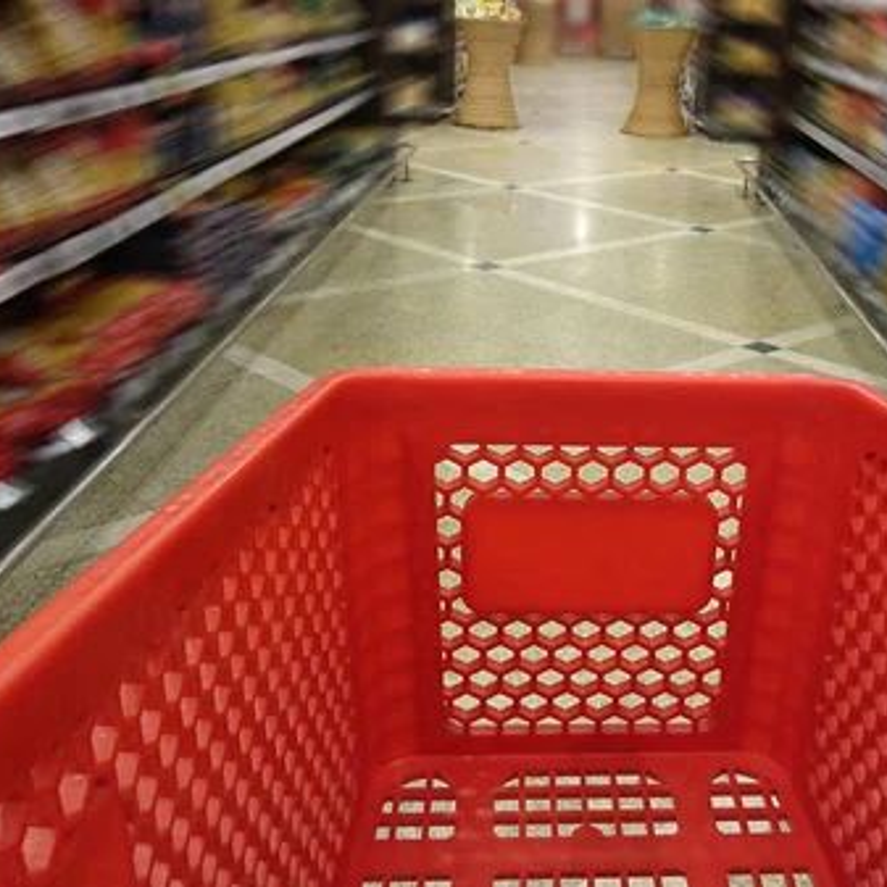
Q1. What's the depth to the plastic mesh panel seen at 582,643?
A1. Approximately 155.1 centimeters

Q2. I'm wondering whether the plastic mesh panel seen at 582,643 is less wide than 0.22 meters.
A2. No

